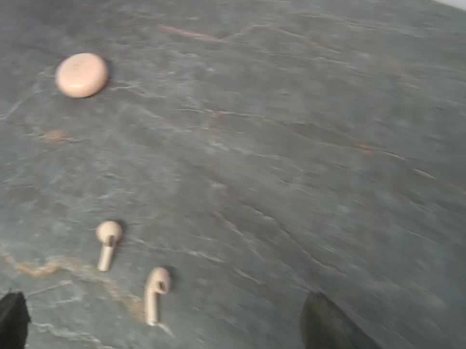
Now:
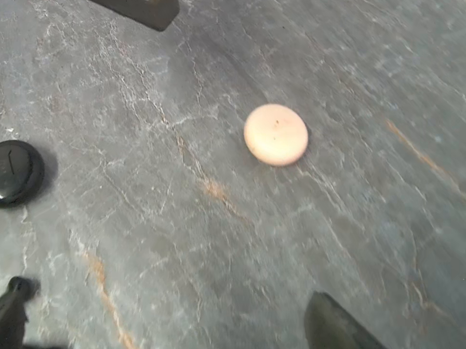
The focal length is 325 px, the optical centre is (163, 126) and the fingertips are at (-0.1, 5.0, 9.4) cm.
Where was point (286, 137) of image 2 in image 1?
[86, 70]
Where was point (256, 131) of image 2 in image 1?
[64, 79]
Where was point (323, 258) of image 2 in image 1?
[144, 129]
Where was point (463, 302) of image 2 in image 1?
[237, 99]
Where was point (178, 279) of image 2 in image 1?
[48, 206]
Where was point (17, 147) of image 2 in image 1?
out of view
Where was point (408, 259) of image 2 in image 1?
[198, 96]
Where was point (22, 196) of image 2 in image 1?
out of view
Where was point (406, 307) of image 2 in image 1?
[205, 123]
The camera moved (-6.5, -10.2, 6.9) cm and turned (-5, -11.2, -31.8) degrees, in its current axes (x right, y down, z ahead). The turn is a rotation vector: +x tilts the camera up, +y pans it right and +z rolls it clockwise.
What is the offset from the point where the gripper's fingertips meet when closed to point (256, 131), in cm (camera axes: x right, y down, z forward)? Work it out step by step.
Match in image 1: (64, 79)
Lens distortion: small
Corrected for the turn = (64, 79) rotated by (5, 11.2, 31.8) degrees = (172, 25)
Parallax in y = 25 - 131 = -106 px
Pixels from centre = 25 - 126 = -101 px
Depth = (focal length * move down - pixels from centre * move ahead) / parallax = (325 * (-10.2) - (-101) * 6.9) / (-106) = (-3315 - (-696.9)) / (-106) = -2618.1 / (-106) = 24.7 cm
Right of the camera = (x - centre x) * depth / focal length = (256 - 163) * 24.7 / 325 = 7.1 cm
Down from the camera = (y - centre y) * depth / focal length = (131 - 126) * 24.7 / 325 = 0.4 cm
Offset = (right, down, depth) - fingertips = (7.1, 0.4, 24.7) - (-0.1, 5.0, 9.4) = (7.2, -4.6, 15.3) cm
Between the fingers? no
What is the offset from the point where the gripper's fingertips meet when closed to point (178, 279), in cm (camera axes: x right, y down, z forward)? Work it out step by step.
Match in image 1: (48, 206)
Lens distortion: small
Corrected for the turn = (48, 206) rotated by (5, 11.2, 31.8) degrees = (98, 123)
Parallax in y = 123 - 279 = -156 px
Pixels from centre = 123 - 126 = -3 px
Depth = (focal length * move down - pixels from centre * move ahead) / parallax = (325 * (-10.2) - (-3) * 6.9) / (-156) = (-3315 - (-20.7)) / (-156) = -3294.3 / (-156) = 21.1 cm
Right of the camera ≈ 1.0 cm
Down from the camera ≈ 9.3 cm
Offset = (right, down, depth) - fingertips = (1.0, 9.3, 21.1) - (-0.1, 5.0, 9.4) = (1.1, 4.3, 11.7) cm
Between the fingers? no
